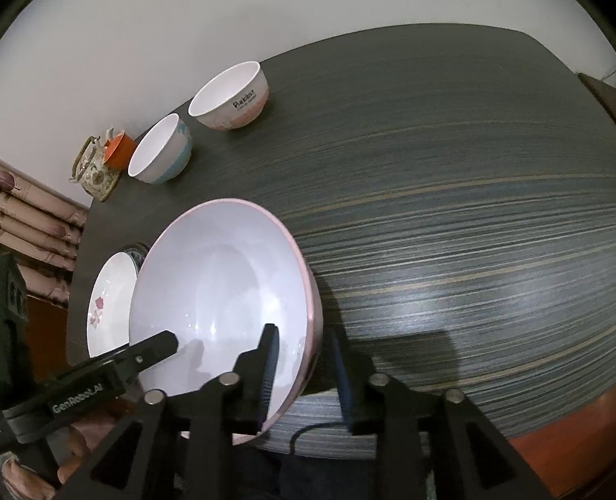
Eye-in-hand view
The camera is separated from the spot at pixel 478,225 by 16.1 cm.
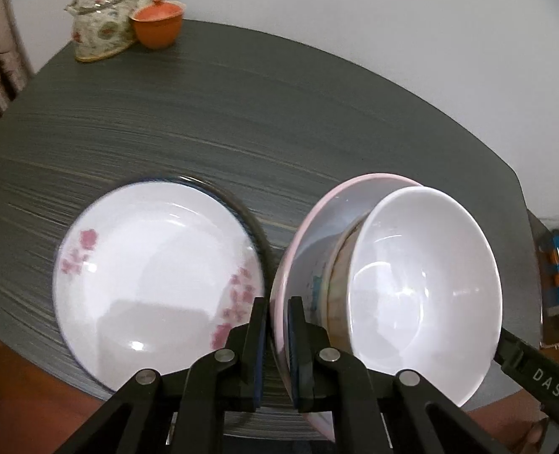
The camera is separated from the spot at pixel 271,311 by 11.1 cm.
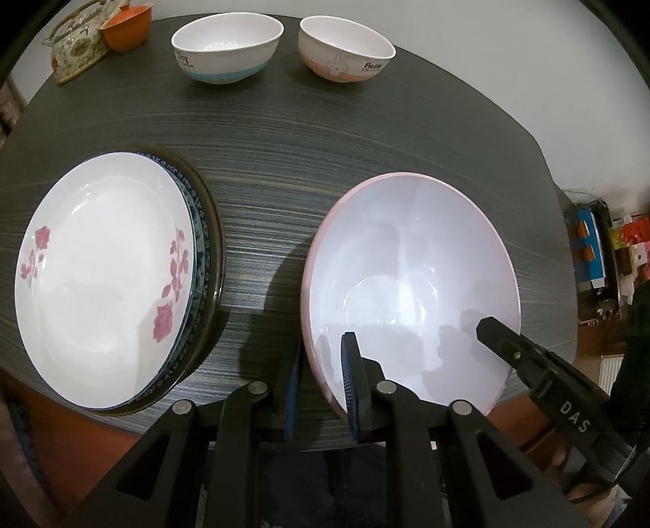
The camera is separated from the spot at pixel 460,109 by 30.6 cm.
